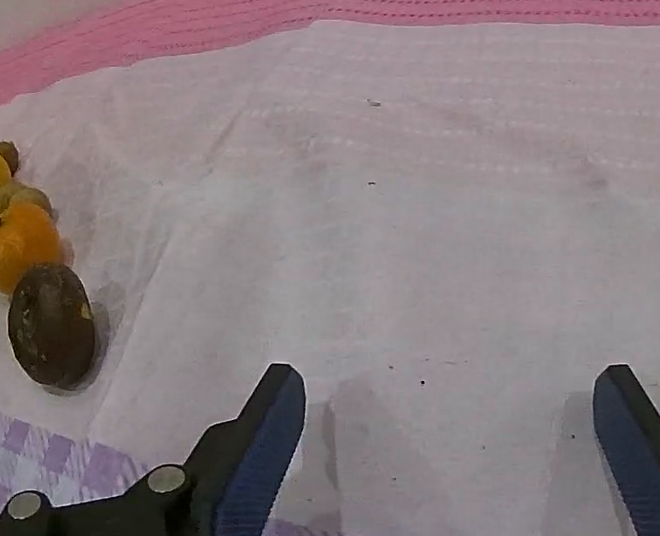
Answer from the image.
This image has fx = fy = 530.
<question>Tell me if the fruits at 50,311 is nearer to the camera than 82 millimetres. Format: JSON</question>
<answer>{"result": false}</answer>
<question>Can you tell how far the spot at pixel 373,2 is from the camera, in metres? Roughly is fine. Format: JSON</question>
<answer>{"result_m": 0.28}</answer>
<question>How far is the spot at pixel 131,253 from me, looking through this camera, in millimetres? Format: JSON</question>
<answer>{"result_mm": 197}</answer>
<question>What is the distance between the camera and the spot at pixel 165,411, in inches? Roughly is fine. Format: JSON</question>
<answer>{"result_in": 6}</answer>
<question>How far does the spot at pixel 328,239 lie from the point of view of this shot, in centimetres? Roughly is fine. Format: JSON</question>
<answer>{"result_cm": 17}</answer>
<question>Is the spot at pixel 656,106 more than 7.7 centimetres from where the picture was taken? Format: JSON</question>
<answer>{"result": true}</answer>
